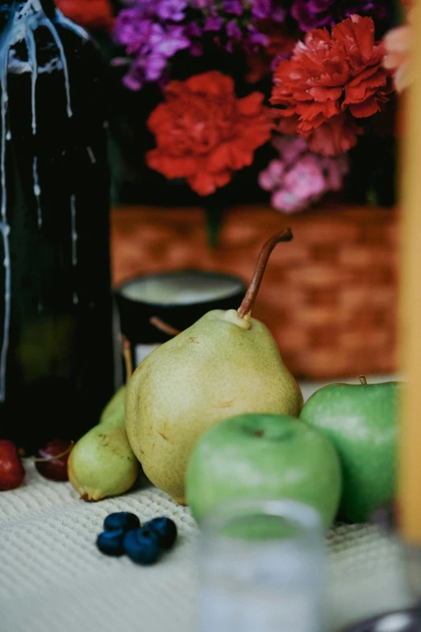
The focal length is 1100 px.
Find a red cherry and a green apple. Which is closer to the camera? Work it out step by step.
Red cherry: pixel (53, 463), depth ≈ 62.5 cm
Green apple: pixel (263, 465), depth ≈ 48.5 cm
Depths: 48.5 < 62.5
Closer to the camera: green apple
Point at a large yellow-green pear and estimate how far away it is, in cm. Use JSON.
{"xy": [206, 386], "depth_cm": 54.1}
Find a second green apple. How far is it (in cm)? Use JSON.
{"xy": [360, 440], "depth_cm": 52.2}
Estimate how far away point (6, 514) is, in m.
0.588
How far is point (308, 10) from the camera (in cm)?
60.5
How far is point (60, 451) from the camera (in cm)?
62.5
